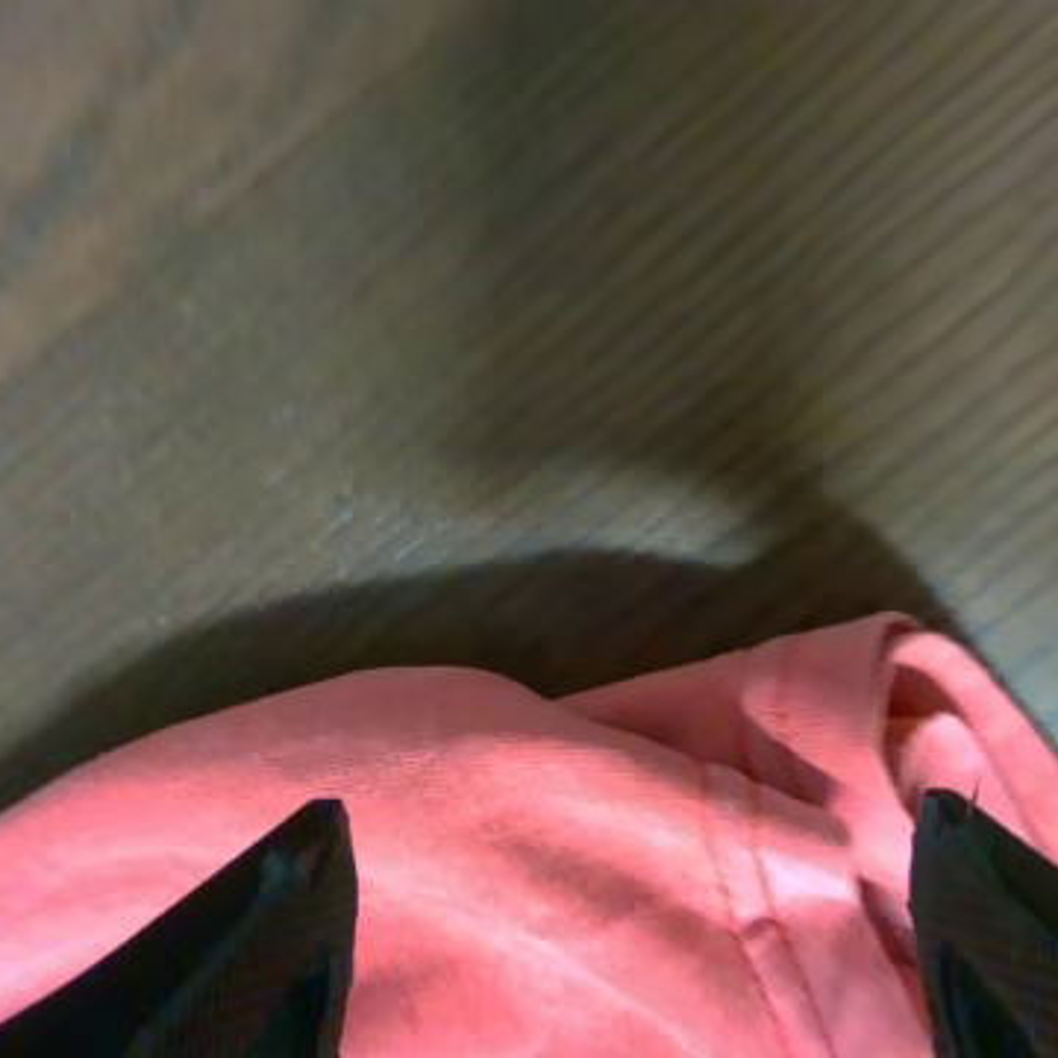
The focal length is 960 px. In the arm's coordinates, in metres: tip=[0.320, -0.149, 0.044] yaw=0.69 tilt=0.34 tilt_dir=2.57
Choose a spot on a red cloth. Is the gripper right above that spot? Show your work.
Red cloth: pixel (630, 841)
Going straight down, the gripper lands at: (662, 721)
Error right in the image ≈ -0.005 m
Error up in the image ≈ -0.017 m
Image right, in the arm's axes = (cos(yaw), sin(yaw)) = (cos(0.69), sin(0.69)) = (0.771, 0.637)
Image up, in the arm's axes = (-sin(yaw), cos(yaw)) = (-0.637, 0.771)
Move = error right * image right + error up * image up = -0.005 * (0.771, 0.637) + (-0.017) * (-0.637, 0.771) = (0.007, -0.016) m
Goal = tip + move = (0.320, -0.149) + (0.007, -0.016) = (0.327, -0.165) m
Distance to move = sqrt(0.007^2 + (-0.016)^2) = 0.017 m
Lined up (within 0.02 m)? 0.017 < 0.02, so yes
